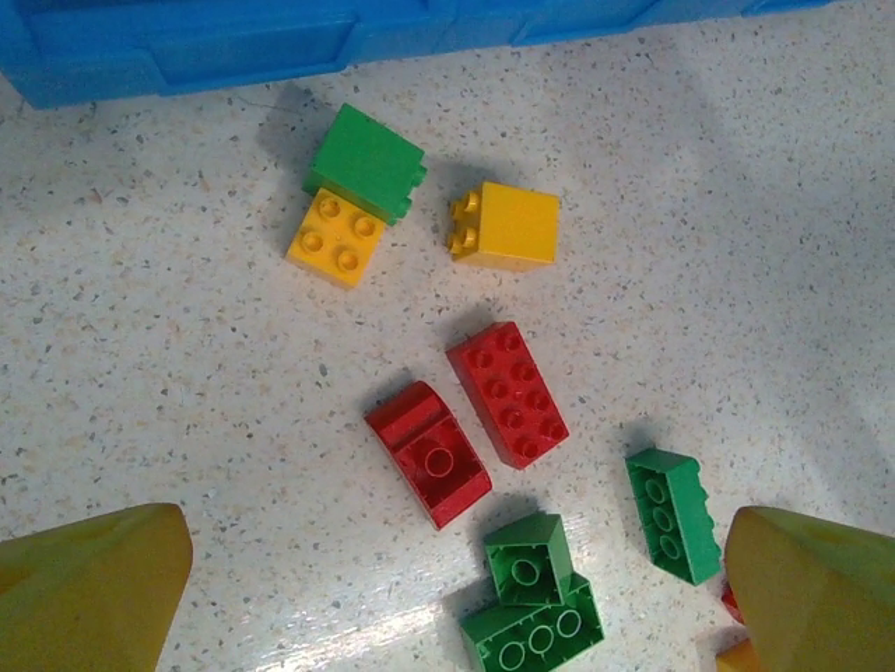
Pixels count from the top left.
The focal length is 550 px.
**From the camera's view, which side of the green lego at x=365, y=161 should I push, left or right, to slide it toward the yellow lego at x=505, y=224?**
left

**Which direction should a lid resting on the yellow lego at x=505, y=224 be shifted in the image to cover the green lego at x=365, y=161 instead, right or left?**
left

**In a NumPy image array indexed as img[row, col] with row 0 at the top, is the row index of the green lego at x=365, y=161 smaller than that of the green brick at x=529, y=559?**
yes

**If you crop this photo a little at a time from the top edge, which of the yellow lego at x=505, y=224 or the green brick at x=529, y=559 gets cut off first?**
the yellow lego

